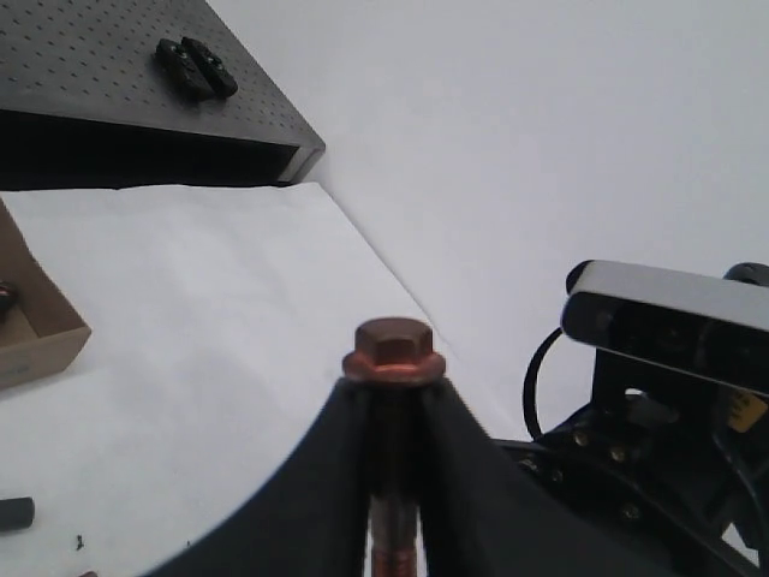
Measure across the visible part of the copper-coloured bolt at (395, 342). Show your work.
Actual span: about 1.2 cm
Endpoints: (392, 384), (398, 318)
Span in pixels = sqrt((398 - 392)^2 + (384 - 318)^2) = 66 px
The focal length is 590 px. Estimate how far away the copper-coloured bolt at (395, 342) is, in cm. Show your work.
Depth = focal length * actual span / span in pixels = 590 * 1.2 / 66 = 10.7 cm
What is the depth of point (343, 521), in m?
0.071
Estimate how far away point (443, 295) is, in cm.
85.4
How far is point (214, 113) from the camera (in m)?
0.748
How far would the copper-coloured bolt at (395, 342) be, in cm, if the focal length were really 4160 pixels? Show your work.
Depth = focal length * actual span / span in pixels = 4160 * 1.2 / 66 = 75.6 cm
